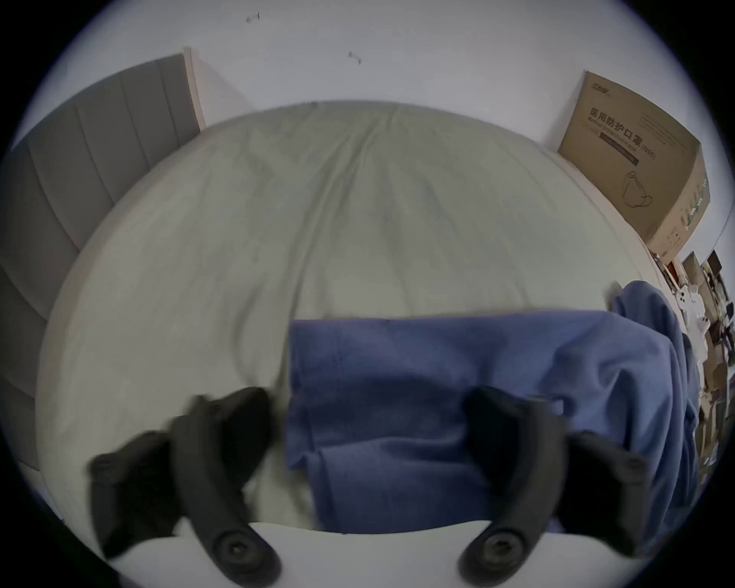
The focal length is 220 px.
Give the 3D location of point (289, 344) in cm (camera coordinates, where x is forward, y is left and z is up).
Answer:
(10.0, 3.8, -2.4)

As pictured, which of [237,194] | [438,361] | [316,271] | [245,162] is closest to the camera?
[438,361]

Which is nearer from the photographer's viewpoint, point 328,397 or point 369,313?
point 328,397

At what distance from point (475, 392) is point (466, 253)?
0.091 m

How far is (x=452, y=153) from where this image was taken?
254mm

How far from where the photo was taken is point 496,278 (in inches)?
5.06

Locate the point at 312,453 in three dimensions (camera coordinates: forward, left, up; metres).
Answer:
(0.073, 0.023, -0.066)

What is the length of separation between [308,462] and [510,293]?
0.482ft

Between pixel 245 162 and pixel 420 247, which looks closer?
pixel 420 247

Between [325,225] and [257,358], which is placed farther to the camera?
[325,225]

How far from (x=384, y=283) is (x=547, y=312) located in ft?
0.368

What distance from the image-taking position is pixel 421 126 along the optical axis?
0.342 metres

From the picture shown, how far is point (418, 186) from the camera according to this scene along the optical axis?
18.5 cm

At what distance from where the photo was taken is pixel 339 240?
0.139 meters

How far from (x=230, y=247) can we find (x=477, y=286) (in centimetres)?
17.0

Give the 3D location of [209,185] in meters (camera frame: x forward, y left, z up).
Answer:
(0.193, 0.188, 0.131)

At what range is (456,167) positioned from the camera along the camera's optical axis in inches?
8.83

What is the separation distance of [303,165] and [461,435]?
26.7 cm

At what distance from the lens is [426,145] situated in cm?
26.4

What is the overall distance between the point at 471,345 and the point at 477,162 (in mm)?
280

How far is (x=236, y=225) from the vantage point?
148 millimetres

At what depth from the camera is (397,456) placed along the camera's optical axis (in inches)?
2.90

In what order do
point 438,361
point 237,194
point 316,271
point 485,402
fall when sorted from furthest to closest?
point 237,194 > point 316,271 > point 438,361 > point 485,402
